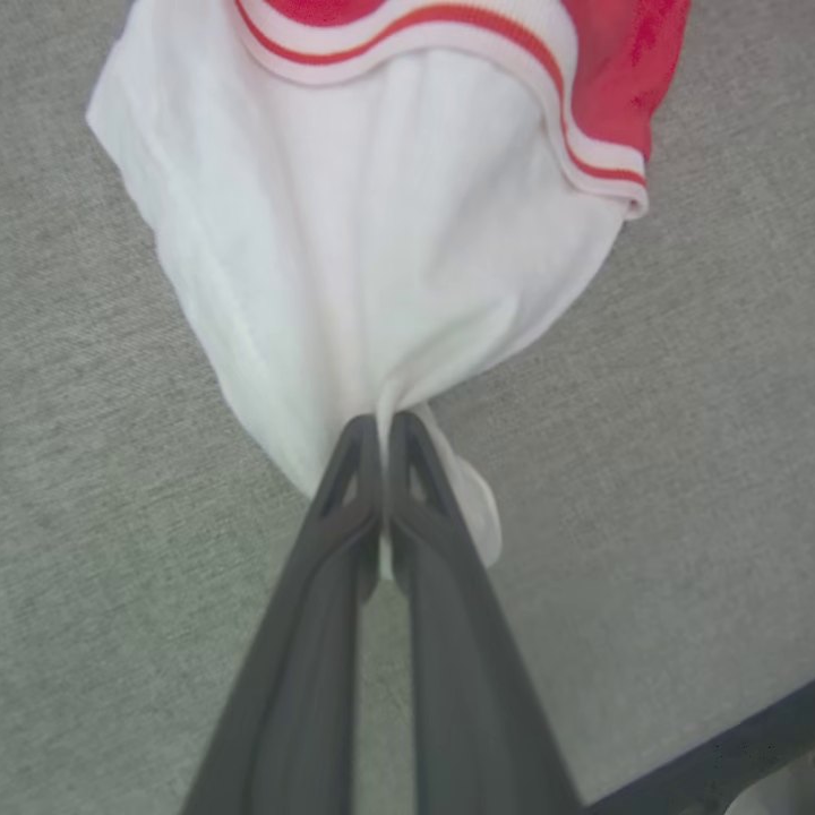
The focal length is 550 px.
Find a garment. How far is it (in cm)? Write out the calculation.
Pixel: (382, 154)
Endpoints: (94, 91), (588, 282)
Apparent span = √((588 − 94)² + (282 − 91)²) = 530 px
Actual span ≈ 12.4 cm
Depth = focal length × actual span / apparent span = 550 × 12.4 / 530 = 12.9 cm
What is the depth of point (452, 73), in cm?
11.7
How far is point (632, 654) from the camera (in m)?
0.132
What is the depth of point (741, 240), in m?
0.140
